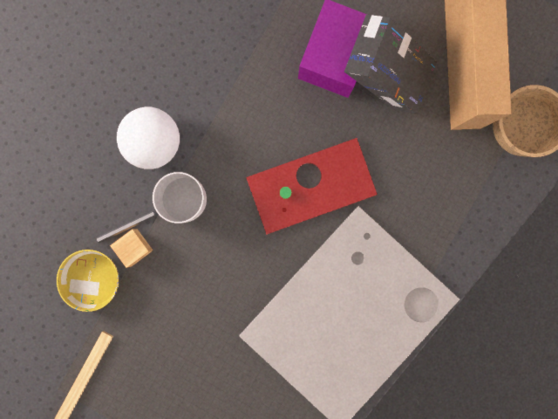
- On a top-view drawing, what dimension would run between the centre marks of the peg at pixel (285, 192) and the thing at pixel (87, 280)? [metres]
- 0.24 m
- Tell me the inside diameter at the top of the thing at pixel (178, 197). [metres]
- 0.05 m
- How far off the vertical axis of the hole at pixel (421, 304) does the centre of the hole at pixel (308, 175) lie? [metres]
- 0.20 m
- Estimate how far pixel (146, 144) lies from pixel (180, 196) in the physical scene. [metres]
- 0.09 m
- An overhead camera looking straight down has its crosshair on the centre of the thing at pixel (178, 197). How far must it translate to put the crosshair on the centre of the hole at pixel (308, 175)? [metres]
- 0.15 m
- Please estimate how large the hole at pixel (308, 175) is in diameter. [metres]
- 0.03 m
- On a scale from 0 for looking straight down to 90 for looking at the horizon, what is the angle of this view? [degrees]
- 1 deg
